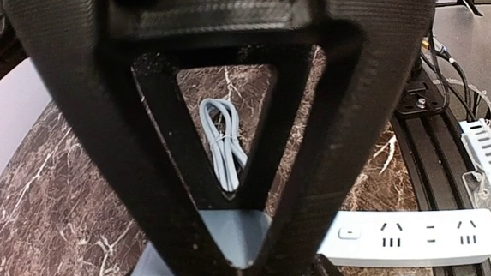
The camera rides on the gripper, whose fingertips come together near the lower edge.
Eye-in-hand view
How far is the white power strip @ column 456, row 237 from the end effector fingertips? Tell me briefly.
Answer:
About 20 cm from the white power strip @ column 456, row 237.
